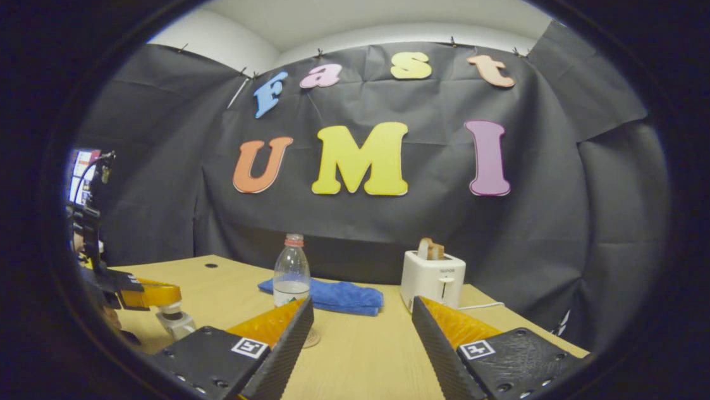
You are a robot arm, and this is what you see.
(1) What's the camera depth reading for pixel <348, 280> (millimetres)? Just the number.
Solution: 698
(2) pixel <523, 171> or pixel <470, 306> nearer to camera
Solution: pixel <470, 306>
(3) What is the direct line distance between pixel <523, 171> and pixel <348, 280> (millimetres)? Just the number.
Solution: 758
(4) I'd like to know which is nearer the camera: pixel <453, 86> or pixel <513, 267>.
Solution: pixel <513, 267>
